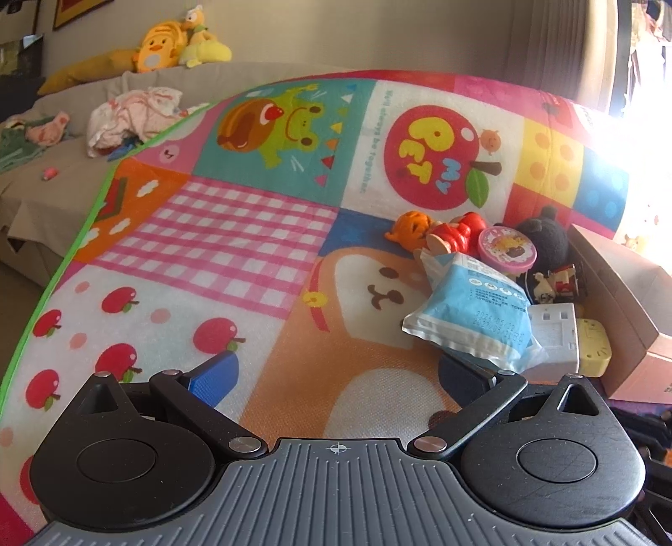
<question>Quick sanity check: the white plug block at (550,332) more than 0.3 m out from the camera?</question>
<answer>no</answer>
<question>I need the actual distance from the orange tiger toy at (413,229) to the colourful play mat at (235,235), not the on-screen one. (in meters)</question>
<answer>0.171 m</answer>
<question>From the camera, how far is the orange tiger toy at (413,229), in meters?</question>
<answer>0.296 m</answer>
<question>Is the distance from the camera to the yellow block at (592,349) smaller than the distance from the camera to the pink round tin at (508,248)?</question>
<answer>yes</answer>
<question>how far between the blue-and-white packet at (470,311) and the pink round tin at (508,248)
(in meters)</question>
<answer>0.118 m</answer>
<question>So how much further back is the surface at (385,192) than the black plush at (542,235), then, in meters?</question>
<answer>0.110 m</answer>
